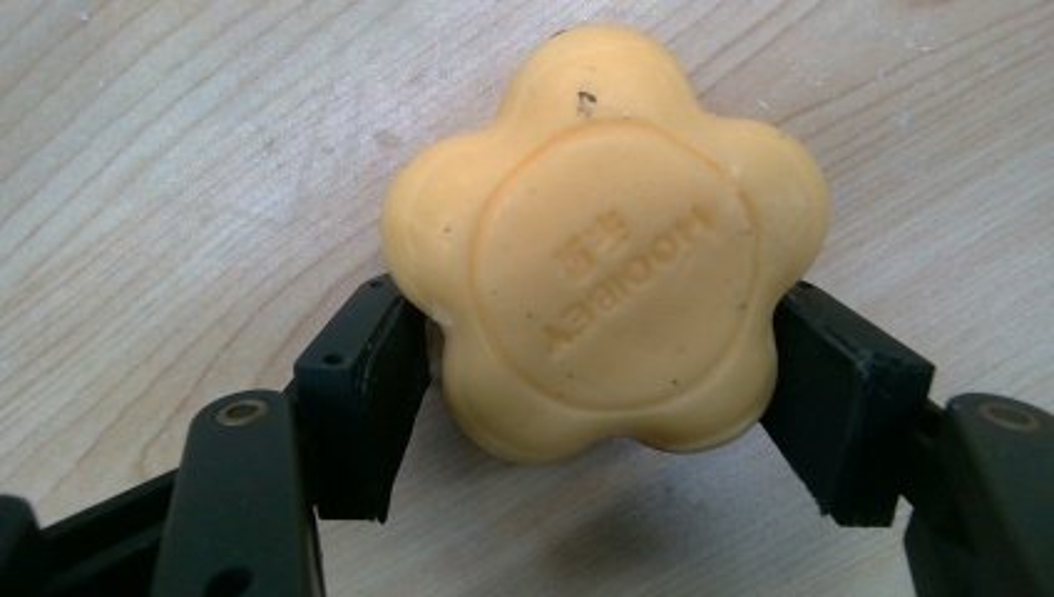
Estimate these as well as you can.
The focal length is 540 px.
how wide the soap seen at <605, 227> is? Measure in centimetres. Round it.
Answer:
Roughly 5 cm.
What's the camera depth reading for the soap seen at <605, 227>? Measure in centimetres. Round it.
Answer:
Roughly 6 cm.
